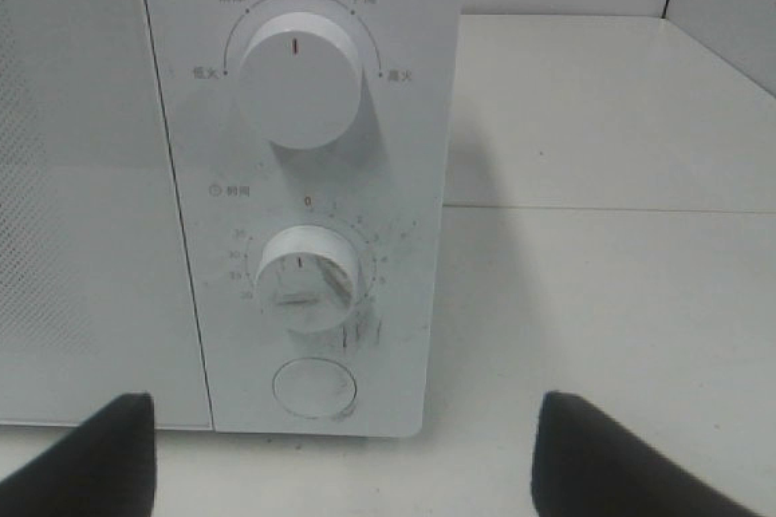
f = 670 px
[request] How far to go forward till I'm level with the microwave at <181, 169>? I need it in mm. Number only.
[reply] 127
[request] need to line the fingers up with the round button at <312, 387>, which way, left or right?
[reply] left
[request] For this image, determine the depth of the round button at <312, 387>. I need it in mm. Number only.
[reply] 285
